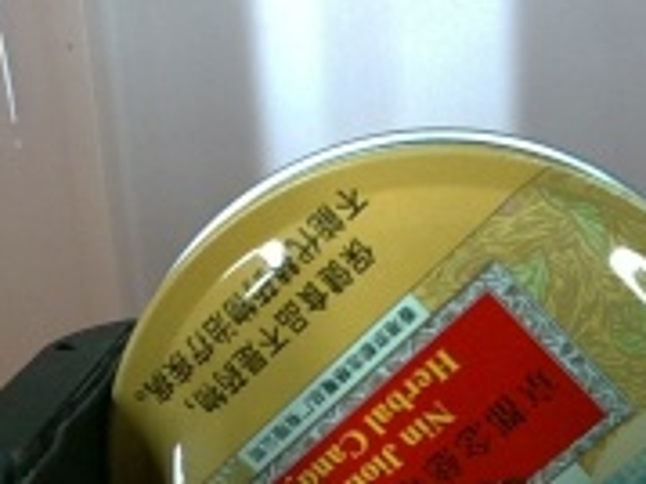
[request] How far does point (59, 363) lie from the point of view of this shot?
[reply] 8.1 centimetres
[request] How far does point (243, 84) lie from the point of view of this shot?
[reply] 17.8 centimetres
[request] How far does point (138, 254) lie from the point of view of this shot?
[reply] 18.3 centimetres
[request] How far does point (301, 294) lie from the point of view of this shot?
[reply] 7.0 centimetres
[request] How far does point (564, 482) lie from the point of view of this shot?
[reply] 7.0 centimetres
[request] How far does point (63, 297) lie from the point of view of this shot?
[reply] 18.5 centimetres
